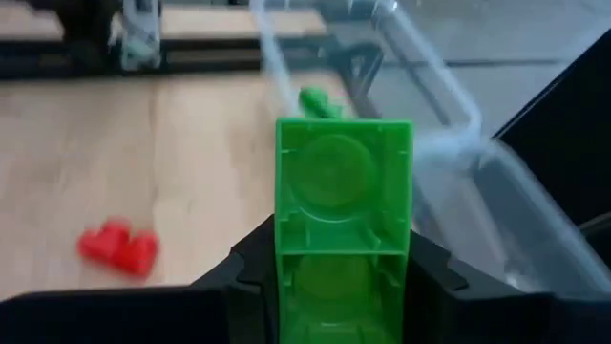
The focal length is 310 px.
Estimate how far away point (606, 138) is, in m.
1.00
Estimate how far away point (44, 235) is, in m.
0.30
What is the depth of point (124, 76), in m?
0.44
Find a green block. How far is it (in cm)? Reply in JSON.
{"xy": [344, 215], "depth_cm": 7.8}
